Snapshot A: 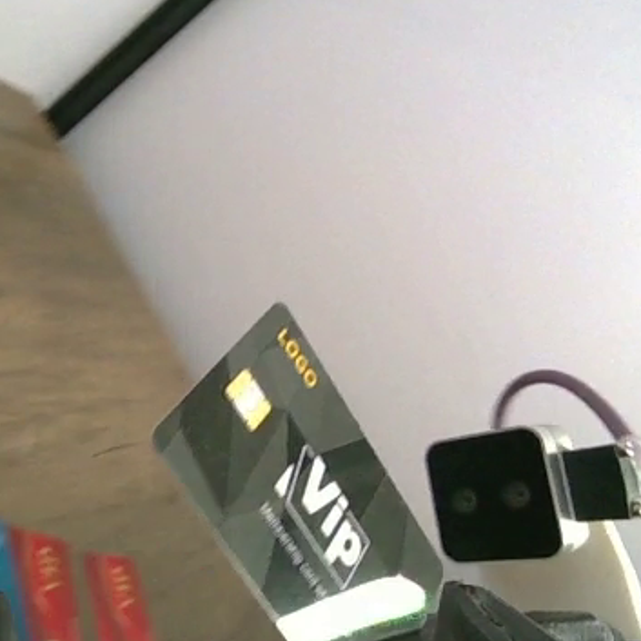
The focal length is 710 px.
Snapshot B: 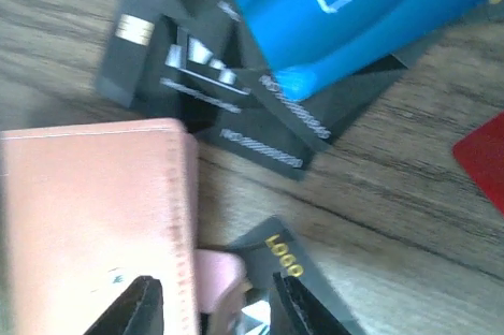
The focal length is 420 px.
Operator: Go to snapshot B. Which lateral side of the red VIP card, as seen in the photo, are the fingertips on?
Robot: left
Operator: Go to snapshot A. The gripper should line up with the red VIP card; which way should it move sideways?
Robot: left
